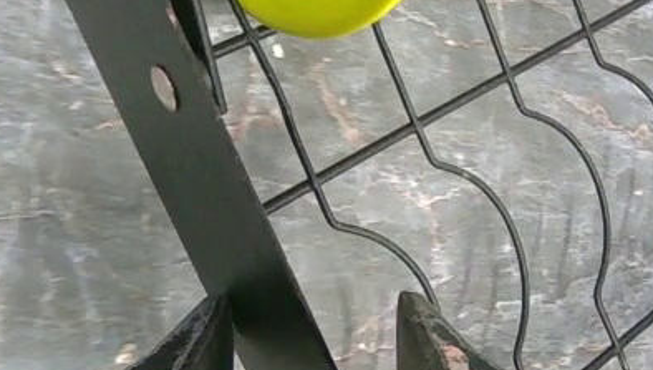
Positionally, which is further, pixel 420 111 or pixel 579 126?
pixel 579 126

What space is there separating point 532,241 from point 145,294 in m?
0.128

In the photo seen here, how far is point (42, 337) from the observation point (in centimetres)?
16.4

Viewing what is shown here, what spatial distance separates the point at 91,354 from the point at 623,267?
18.4cm

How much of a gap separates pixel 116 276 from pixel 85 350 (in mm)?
19

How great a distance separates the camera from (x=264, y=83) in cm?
19.5

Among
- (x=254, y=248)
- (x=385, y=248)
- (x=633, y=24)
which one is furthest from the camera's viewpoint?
(x=633, y=24)

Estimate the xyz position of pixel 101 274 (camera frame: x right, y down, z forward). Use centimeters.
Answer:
(-5.4, 2.2, 17.1)

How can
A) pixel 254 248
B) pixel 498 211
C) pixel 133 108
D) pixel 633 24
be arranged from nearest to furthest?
1. pixel 254 248
2. pixel 133 108
3. pixel 498 211
4. pixel 633 24

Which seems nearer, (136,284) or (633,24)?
(136,284)

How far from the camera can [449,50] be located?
0.224 m

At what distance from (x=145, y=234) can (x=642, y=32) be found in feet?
0.646

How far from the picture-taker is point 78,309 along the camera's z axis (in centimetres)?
16.8

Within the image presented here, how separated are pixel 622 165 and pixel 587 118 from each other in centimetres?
2.3

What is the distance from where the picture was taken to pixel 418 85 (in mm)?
218

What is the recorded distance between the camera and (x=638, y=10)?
26.6 cm

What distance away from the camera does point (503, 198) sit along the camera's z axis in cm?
23.1

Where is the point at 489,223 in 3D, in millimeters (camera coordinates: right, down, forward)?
(52, 12, 227)

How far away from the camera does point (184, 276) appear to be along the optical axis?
0.592ft

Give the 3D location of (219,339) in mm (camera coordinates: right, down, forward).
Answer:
(-18, 27, 122)

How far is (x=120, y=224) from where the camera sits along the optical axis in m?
0.174

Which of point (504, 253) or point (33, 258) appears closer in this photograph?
point (33, 258)
